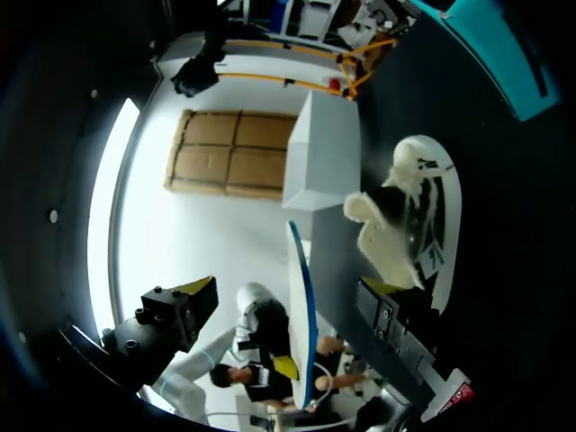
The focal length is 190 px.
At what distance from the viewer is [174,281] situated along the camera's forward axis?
142.1 centimetres

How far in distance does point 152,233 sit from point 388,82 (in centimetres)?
193.1

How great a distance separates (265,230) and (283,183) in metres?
0.419

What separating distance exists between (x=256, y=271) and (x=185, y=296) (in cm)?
155.1

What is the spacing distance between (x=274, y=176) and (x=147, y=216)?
4.165 ft

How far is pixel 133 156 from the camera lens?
149.2 cm

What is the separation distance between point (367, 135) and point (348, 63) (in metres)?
1.920

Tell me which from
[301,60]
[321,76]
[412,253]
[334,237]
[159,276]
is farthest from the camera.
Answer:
[321,76]

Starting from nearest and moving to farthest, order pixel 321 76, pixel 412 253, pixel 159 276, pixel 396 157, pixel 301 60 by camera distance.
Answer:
1. pixel 412 253
2. pixel 396 157
3. pixel 159 276
4. pixel 301 60
5. pixel 321 76

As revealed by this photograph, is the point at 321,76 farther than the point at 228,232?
Yes

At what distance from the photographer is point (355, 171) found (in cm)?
44.2

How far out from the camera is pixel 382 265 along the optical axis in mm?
219

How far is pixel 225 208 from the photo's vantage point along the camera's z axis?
5.127ft

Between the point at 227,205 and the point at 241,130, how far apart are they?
2.234ft

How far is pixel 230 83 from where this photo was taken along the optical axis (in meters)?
1.685

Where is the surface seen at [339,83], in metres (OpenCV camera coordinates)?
(0.595, -1.508, 1.776)

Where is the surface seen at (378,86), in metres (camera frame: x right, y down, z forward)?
(0.217, -0.305, 0.347)

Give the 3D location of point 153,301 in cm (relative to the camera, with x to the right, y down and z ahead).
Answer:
(-5.8, 3.7, 6.0)

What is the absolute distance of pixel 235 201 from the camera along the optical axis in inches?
62.18

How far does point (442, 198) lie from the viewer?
0.532 ft

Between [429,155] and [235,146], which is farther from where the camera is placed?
[235,146]

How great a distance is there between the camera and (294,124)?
62.44 inches
